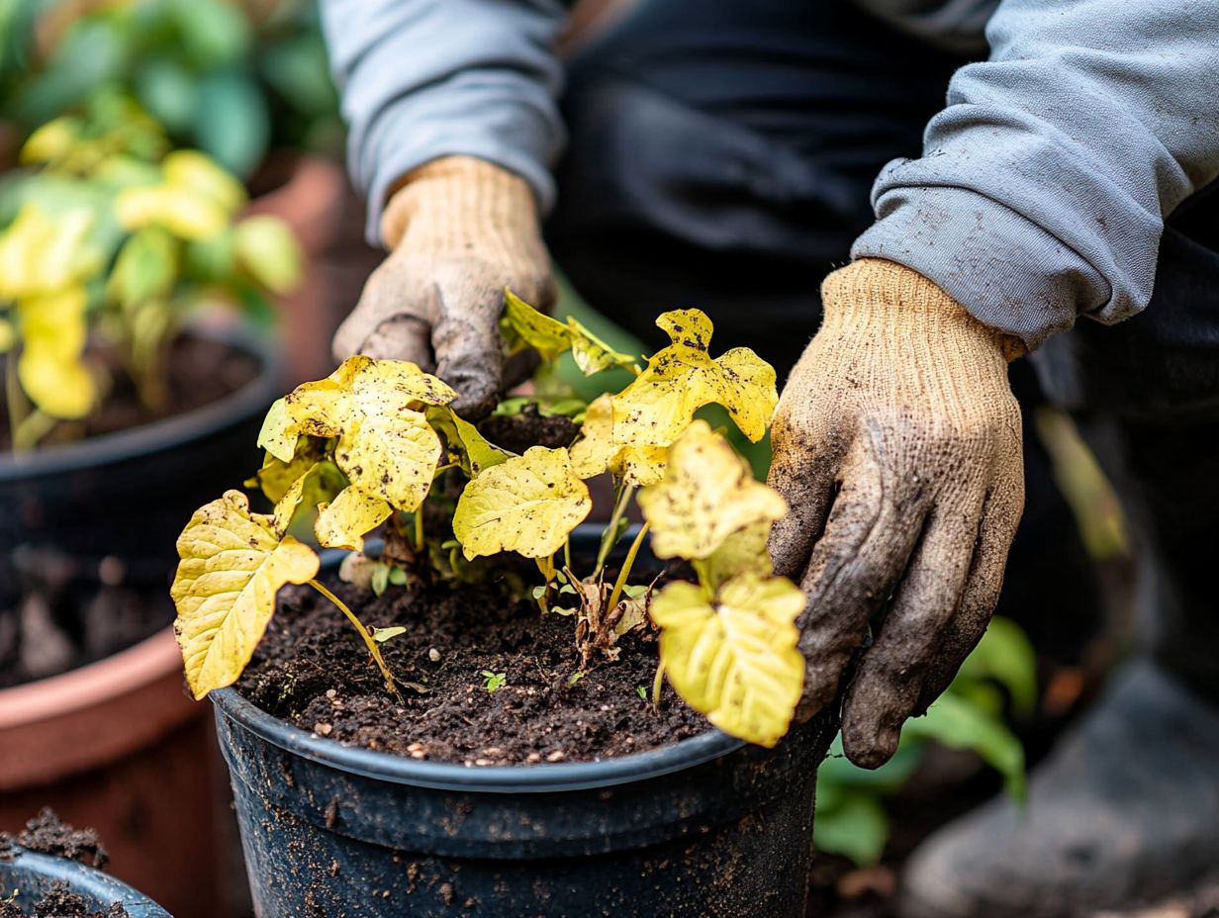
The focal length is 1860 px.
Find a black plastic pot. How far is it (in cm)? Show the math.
Pixel: (523, 825)
Edges: (240, 821), (810, 835)
Size in pixels = √((810 − 240)² + (835 − 821)²) = 570 px
True size ≈ 21.7 cm
Distance from the camera = focal length × true size ÷ size in pixels = 1860 × 21.7 ÷ 570 = 70.8 cm
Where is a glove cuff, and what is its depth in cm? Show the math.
Pixel: (902, 303)
Edges: (824, 281), (1022, 341)
Size in pixels = √((1022 − 824)² + (341 − 281)²) = 207 px
True size ≈ 8.9 cm
Distance from the camera = focal length × true size ÷ size in pixels = 1860 × 8.9 ÷ 207 = 80.0 cm
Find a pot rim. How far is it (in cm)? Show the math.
Pixel: (476, 775)
Edges: (220, 712), (742, 745)
Size in pixels = √((742 − 220)² + (745 − 712)²) = 523 px
True size ≈ 19.3 cm
Distance from the camera = focal length × true size ÷ size in pixels = 1860 × 19.3 ÷ 523 = 68.6 cm
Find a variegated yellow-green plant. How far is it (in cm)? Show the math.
Pixel: (524, 512)
Edges: (203, 507), (768, 527)
Size in pixels = √((768 − 203)² + (527 − 507)²) = 565 px
True size ≈ 22.2 cm
Distance from the camera = focal length × true size ÷ size in pixels = 1860 × 22.2 ÷ 565 = 73.1 cm
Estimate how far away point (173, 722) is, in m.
1.025
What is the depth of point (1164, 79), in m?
0.778
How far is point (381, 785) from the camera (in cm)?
69.3
